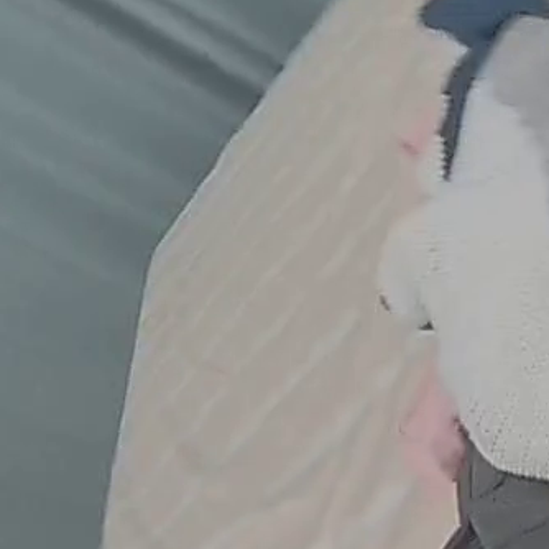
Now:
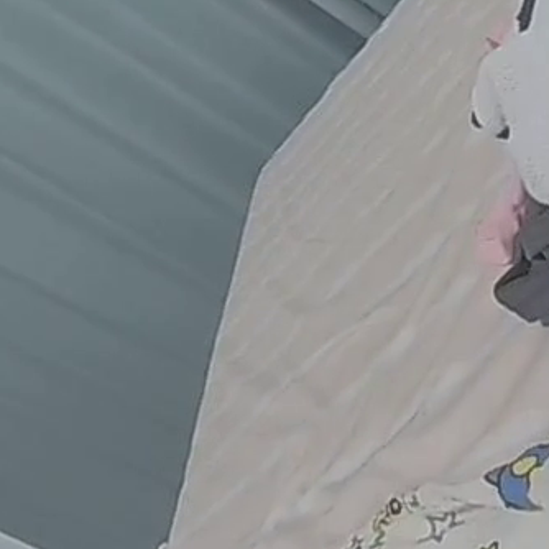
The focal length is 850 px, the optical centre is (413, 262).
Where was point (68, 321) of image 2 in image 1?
out of view
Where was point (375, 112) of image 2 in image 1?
[275, 201]
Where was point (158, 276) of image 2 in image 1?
[61, 367]
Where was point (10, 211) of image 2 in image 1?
out of view
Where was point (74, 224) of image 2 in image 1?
out of view
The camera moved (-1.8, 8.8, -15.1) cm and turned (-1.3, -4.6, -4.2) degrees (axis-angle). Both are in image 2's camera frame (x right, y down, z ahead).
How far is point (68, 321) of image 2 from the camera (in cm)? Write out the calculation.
In image 1: out of view, so can't triangulate
Depth by eye: about 175.0 cm
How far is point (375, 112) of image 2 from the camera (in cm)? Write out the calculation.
In image 1: (275, 201)
Lens distortion: small
Corrected for the turn = (275, 201) rotated by (1.3, 4.6, 4.2) degrees = (350, 175)
Shift in y = 175 - 112 = 63 px
Pixels from centre = 175 - 262 = -87 px
Depth = (focal length * move down - pixels from centre * move ahead) / shift = (850 * 8.8 - (-87) * (-15.1)) / 63 = (7480 - 1313.7) / 63 = 6166.3 / 63 = 97.9 cm
